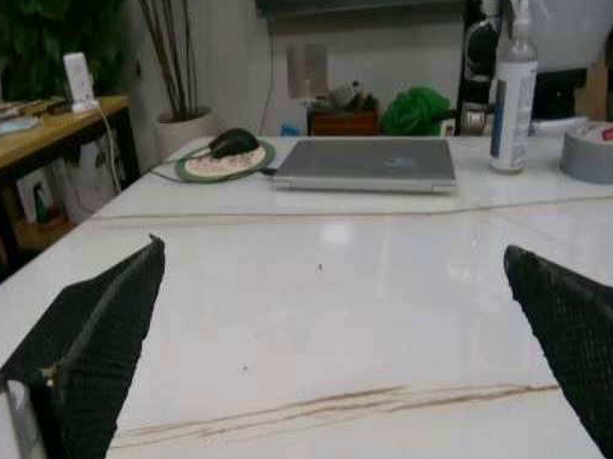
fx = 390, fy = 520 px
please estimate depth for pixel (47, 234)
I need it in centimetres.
It's about 254.7 cm away.
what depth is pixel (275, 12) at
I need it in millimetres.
Close to 2341 mm.
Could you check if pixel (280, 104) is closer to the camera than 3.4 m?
yes
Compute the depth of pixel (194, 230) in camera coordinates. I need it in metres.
The camera is 0.611 m from pixel (194, 230).
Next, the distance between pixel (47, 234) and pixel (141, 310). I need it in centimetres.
The distance is about 297.1 cm.
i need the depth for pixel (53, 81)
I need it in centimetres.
Close to 229.7 cm.
